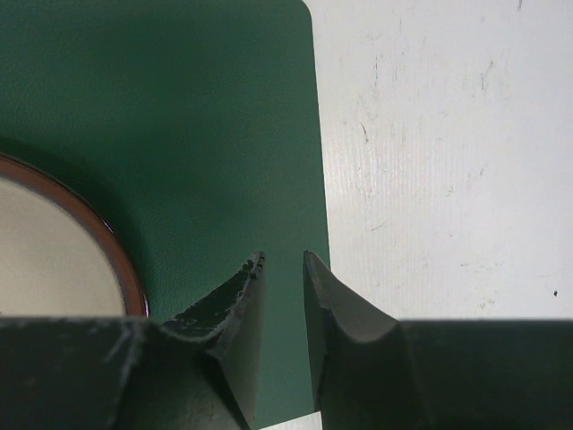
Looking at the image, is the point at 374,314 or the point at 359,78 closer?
the point at 374,314

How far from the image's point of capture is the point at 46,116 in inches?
7.32

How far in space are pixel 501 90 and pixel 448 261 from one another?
0.136 metres

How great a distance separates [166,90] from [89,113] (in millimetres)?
44

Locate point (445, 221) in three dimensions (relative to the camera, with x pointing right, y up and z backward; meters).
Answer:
(0.124, -0.003, -0.272)

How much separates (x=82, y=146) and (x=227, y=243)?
0.329 ft

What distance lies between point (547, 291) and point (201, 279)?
1.026 feet

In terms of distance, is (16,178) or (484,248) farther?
(484,248)

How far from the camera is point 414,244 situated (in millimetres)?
269

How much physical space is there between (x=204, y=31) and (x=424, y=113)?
0.157 meters

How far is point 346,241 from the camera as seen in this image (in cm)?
25.2

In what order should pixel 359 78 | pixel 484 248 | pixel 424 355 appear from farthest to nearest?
pixel 484 248, pixel 359 78, pixel 424 355

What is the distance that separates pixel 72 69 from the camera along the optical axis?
18.5cm

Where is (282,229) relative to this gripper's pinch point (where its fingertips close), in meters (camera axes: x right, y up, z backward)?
(-0.002, 0.009, -0.087)

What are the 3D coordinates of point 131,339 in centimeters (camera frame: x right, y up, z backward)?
(-1.5, -1.2, -3.3)

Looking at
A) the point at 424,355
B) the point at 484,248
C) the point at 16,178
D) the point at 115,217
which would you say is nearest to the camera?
the point at 424,355

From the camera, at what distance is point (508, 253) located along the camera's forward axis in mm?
297

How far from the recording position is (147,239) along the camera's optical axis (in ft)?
0.699

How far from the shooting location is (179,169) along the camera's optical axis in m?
0.210

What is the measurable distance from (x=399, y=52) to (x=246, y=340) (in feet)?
0.728

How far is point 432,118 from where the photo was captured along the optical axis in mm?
250

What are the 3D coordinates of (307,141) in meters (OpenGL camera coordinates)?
(0.013, 0.049, -0.228)

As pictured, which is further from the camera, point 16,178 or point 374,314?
point 16,178

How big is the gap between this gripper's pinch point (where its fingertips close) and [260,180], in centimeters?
8.8

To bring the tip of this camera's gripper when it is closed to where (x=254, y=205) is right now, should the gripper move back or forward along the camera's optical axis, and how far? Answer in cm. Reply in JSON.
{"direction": "forward", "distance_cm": 7.8}

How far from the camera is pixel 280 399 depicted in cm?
26.6

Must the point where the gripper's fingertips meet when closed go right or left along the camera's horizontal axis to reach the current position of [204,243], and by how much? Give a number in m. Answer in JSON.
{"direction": "left", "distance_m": 0.052}
